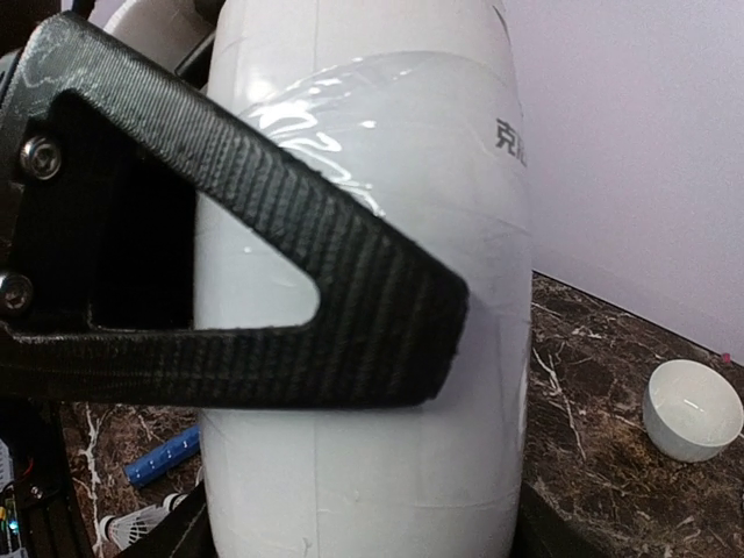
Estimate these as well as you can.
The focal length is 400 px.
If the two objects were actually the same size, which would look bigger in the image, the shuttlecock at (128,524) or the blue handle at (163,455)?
the shuttlecock

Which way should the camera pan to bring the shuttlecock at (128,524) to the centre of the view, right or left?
left

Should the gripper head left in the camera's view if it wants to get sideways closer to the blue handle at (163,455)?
yes

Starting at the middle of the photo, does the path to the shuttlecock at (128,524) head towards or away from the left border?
towards

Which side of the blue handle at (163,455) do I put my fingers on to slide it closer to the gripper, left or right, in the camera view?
left

